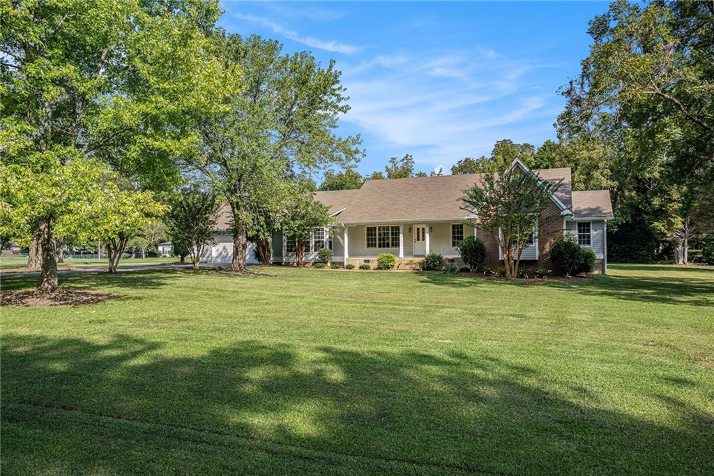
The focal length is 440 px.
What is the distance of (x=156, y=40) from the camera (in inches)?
486

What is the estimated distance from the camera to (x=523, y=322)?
9.36m

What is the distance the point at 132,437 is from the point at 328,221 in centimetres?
2298

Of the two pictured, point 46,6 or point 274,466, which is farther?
point 46,6

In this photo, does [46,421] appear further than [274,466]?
Yes

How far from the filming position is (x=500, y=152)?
5181 cm

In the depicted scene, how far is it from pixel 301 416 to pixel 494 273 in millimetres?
19329

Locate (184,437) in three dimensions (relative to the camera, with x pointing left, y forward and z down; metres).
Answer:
(1.42, 3.66, 1.65)

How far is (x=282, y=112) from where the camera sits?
2153 cm

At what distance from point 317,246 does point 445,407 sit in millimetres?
25462

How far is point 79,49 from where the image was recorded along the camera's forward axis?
40.4 feet

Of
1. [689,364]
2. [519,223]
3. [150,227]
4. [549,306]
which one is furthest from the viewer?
[150,227]

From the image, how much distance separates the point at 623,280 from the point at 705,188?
199 inches

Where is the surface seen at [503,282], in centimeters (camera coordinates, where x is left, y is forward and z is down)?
(-611, 1855, 185)

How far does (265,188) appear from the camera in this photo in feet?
66.3

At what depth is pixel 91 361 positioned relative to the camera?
5.84 meters

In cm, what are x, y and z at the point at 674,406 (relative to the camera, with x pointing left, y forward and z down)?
(-320, 447, 170)

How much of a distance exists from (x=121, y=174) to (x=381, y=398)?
533 inches

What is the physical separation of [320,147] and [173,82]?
1053 centimetres

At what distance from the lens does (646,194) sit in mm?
37250

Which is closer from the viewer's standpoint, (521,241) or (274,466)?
(274,466)

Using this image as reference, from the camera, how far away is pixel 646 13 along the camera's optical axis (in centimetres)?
1337

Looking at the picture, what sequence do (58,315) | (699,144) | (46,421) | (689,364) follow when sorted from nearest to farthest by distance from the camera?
(46,421)
(689,364)
(58,315)
(699,144)
